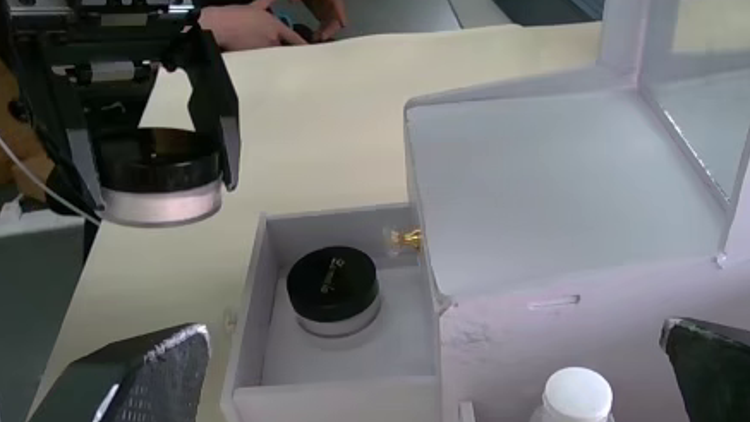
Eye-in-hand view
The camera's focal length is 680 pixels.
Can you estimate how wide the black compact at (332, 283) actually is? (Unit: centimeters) 5.0 centimeters.
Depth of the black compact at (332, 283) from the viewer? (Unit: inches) 15.0 inches.
